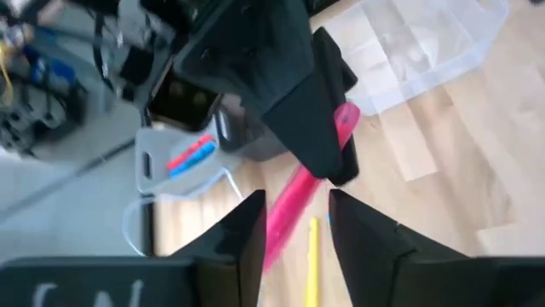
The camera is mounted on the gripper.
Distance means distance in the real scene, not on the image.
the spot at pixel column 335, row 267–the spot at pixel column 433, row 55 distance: 33.2 centimetres
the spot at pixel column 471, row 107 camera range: 35.3 centimetres
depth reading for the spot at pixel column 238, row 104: 53.0 centimetres
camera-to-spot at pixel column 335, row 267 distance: 37.7 centimetres
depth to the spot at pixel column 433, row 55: 39.4 centimetres
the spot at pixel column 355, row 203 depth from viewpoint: 9.1 centimetres
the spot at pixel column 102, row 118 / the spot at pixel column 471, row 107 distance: 283.9 centimetres
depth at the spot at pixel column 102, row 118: 250.4 centimetres
